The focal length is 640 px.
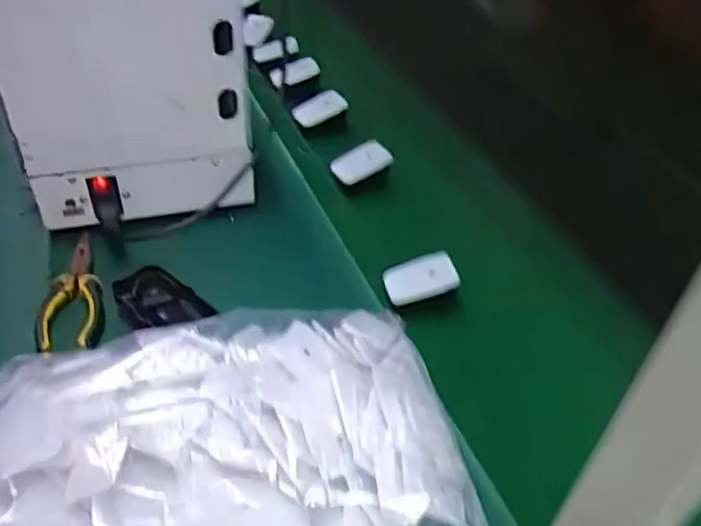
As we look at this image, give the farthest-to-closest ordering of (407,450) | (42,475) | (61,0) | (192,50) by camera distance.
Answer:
(192,50) → (61,0) → (407,450) → (42,475)

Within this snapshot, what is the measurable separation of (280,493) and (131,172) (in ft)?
1.245

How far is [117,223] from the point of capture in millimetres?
682

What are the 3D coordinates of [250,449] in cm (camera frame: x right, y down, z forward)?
(-6.6, 12.2, 41.6)

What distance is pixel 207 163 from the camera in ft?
2.206

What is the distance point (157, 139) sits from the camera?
64.0 cm

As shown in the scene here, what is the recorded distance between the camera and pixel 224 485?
16.07 inches

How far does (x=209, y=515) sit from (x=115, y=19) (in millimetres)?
411

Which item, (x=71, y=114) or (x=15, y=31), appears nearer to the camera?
(x=15, y=31)

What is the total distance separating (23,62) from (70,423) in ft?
1.067

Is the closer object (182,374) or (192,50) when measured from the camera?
(182,374)

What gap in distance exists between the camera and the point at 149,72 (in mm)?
599

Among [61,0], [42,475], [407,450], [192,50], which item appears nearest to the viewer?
[42,475]

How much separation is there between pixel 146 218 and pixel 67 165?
95 millimetres

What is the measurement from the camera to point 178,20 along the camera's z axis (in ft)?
1.863

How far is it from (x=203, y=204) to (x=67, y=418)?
32.3 centimetres

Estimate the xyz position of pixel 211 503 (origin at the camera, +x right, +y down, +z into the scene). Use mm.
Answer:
(-88, 153, 403)

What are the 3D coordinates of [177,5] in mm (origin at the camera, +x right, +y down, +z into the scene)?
(-146, -219, 557)

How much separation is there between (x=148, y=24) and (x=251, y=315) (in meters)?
0.270

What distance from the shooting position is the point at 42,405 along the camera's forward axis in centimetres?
42.5

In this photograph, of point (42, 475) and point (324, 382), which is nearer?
point (42, 475)

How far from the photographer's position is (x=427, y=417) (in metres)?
0.459

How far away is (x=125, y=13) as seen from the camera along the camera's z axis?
1.817 ft
